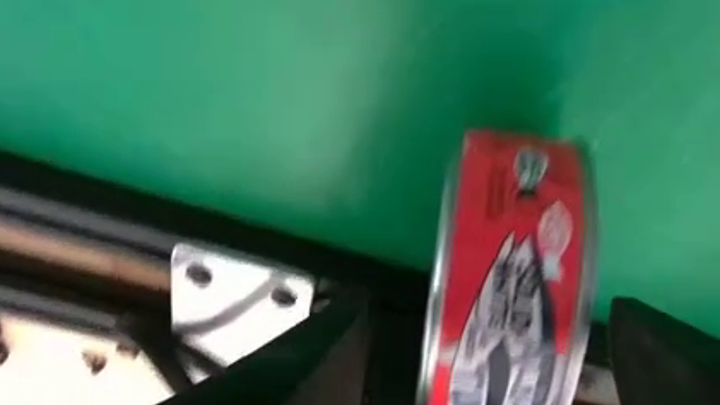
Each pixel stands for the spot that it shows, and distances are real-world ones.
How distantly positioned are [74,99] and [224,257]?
0.211 ft

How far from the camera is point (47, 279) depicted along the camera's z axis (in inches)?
8.11

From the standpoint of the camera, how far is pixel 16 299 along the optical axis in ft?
0.669

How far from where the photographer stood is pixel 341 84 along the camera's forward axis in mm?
161

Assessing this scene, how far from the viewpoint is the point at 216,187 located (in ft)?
0.616

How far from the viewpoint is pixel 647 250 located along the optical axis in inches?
6.25

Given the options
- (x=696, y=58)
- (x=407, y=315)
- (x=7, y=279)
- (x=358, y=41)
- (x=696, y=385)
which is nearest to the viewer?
(x=696, y=385)

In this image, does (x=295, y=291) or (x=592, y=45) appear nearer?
(x=592, y=45)

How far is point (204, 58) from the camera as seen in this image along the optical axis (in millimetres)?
166

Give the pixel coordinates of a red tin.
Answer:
(505,282)

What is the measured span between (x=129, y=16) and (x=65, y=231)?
7.3cm

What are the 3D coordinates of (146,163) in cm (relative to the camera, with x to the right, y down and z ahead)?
(-6.7, -1.2, 18.8)

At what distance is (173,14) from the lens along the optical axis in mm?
160

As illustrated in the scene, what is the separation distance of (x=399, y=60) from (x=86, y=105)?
3.83 inches

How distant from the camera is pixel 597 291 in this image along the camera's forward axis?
6.72 inches

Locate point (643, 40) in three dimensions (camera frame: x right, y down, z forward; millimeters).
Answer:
(70, -41, 131)

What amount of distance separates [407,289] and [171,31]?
0.103m

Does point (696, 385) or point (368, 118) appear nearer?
point (696, 385)
